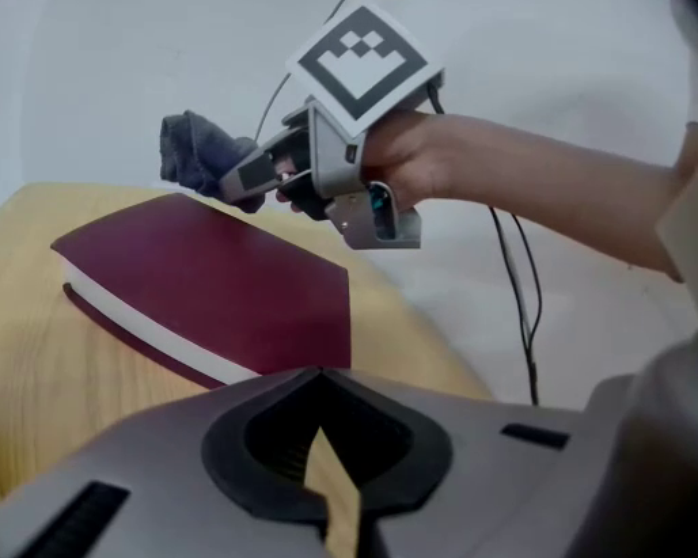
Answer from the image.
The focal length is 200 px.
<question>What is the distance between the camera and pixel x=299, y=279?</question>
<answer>170 mm</answer>
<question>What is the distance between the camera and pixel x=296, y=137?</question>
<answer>121 mm</answer>
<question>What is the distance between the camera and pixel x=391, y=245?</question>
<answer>160 mm</answer>
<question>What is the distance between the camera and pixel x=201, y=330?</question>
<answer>89 mm</answer>
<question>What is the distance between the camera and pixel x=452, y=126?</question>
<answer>108 mm</answer>
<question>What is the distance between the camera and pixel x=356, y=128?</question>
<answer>97 mm</answer>
